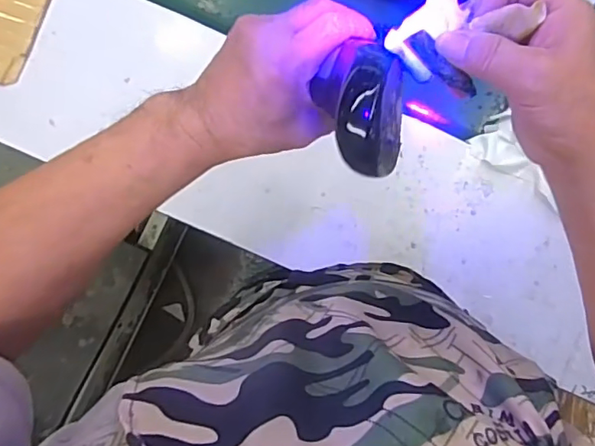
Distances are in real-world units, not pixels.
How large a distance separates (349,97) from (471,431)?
18.1 cm

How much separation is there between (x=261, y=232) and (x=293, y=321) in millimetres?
380

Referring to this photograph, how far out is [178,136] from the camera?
1.196 feet

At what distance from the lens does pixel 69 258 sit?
0.373 meters

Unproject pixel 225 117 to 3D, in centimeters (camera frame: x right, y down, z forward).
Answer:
(-4.2, -7.1, 36.0)

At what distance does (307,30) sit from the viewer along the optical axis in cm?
33.6

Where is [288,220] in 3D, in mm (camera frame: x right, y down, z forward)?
(-4, -7, 714)

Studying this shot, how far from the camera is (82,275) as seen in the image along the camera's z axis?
38.7 cm

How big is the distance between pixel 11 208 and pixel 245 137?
5.65 inches

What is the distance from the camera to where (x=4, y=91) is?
783 mm

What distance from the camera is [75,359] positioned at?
1297mm

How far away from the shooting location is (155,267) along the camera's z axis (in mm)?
1431

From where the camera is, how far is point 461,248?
2.201 feet

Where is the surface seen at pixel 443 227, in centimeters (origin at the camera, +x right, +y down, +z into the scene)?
(19.6, 0.6, 67.3)

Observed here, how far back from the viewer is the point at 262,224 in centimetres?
71.9

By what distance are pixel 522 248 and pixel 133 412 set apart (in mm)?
536

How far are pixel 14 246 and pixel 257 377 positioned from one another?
17.7cm
